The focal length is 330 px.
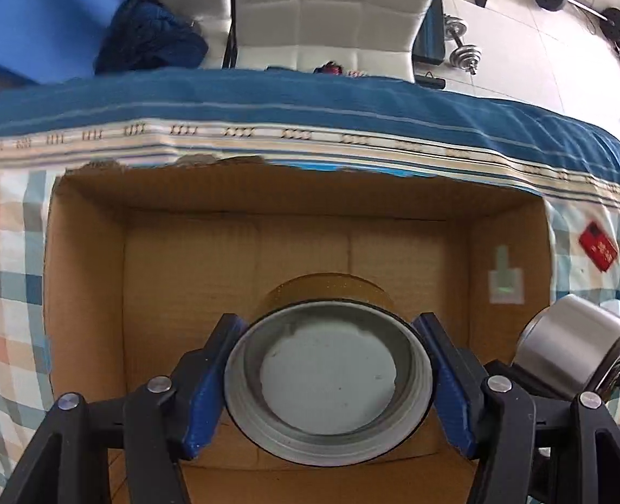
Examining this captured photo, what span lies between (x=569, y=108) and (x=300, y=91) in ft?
5.55

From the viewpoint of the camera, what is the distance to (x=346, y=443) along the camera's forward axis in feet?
0.32

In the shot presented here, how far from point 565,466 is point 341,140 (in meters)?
0.26

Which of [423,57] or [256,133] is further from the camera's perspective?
[423,57]

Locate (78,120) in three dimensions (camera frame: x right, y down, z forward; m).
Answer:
(-0.227, -0.122, 0.247)

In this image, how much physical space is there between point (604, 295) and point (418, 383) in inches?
15.22

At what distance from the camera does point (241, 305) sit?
0.26 metres

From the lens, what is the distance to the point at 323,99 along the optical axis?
0.885 ft

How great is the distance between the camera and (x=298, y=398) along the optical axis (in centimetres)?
9.8

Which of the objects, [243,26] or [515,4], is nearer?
[243,26]

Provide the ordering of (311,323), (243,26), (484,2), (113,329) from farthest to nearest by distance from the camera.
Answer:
(484,2), (243,26), (113,329), (311,323)

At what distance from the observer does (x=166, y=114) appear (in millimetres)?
256

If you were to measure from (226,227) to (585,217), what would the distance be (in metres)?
0.38

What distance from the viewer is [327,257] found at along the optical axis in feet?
0.86

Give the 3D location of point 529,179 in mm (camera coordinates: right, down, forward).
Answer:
(225, -71, 281)

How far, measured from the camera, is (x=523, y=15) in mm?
1209

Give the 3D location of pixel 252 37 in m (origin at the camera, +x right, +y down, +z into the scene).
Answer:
(-0.124, -0.440, 0.576)

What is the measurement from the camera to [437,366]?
0.298 feet

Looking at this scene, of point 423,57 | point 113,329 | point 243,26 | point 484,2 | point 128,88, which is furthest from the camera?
point 484,2

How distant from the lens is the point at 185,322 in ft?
0.82

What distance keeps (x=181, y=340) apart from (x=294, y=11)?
60.0 cm

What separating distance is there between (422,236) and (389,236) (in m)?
0.03
